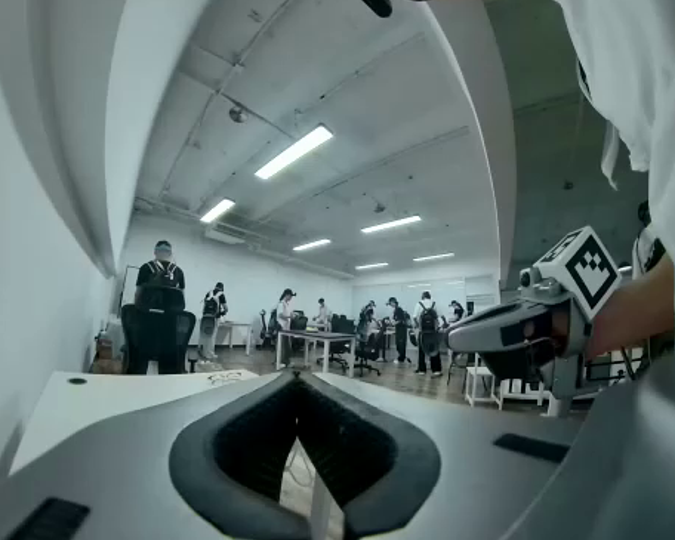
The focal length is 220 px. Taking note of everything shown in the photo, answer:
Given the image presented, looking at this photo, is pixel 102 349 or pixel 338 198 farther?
pixel 338 198

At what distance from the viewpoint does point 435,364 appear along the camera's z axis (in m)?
3.983

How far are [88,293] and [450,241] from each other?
23.446ft

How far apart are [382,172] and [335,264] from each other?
9.113 feet

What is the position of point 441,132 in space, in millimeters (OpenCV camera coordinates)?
(1352, -1668, 2466)

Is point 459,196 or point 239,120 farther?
point 459,196

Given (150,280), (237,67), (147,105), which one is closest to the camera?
(147,105)

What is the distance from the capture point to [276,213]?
4.565m

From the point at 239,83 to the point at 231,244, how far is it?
383.2cm

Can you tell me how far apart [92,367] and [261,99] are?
3942 millimetres

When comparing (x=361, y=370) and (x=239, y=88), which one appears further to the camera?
(x=361, y=370)

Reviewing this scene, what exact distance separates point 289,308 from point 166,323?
3.012 metres

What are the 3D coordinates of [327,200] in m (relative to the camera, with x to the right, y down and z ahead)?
(-0.159, -1.326, 4.143)

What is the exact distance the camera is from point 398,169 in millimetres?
3238

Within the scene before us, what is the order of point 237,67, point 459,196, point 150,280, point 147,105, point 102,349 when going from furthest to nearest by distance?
point 459,196, point 102,349, point 150,280, point 237,67, point 147,105

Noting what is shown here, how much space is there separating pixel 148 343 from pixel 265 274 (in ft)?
14.649

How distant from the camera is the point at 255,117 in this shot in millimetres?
2078

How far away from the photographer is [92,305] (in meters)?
1.516

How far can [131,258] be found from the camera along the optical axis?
319.4 cm

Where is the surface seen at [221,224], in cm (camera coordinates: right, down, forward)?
(-248.2, -100.8, 430.8)

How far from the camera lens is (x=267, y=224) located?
16.475 ft

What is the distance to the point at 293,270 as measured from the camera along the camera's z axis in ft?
17.922

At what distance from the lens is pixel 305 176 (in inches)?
133.08
